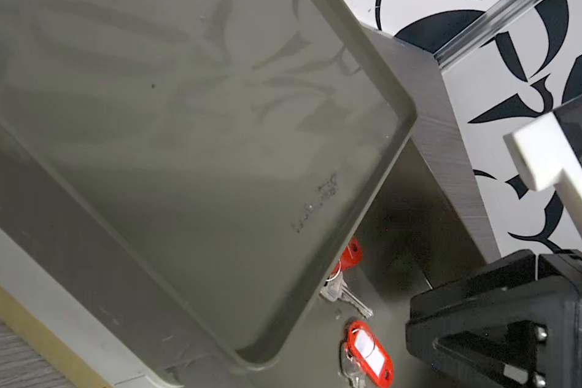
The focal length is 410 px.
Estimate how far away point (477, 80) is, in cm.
86.9
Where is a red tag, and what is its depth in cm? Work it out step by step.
Pixel: (364, 345)
Endpoints: (349, 325), (390, 384)
Size in pixels = sqrt((390 - 349)^2 + (384 - 325)^2) = 72 px
Physical size ≈ 4.9 cm
Depth = focal length * physical size / size in pixels = 410 * 4.9 / 72 = 27.9 cm
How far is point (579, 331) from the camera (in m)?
0.168
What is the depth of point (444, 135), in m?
0.765
